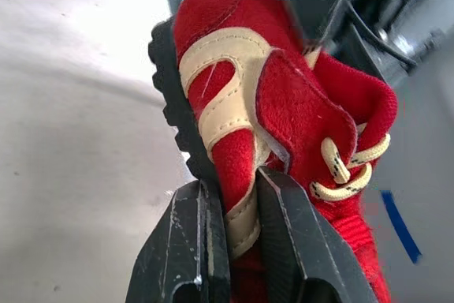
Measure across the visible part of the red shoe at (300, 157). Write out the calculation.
Actual size ≈ 5.1 cm
Edges: (217, 176), (388, 138)
Size in the image = √((388 - 217)² + (176 - 138)²) = 175 px
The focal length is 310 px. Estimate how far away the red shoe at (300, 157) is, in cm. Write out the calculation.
Distance from the camera = focal length × actual size / size in the image = 310 × 5.1 / 175 = 9.0 cm
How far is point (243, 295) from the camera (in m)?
0.083
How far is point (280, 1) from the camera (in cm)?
10.1
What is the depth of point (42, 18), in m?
0.274
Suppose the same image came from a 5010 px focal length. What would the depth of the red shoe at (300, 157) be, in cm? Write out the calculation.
Distance from the camera = focal length × actual size / size in the image = 5010 × 5.1 / 175 = 146.0 cm
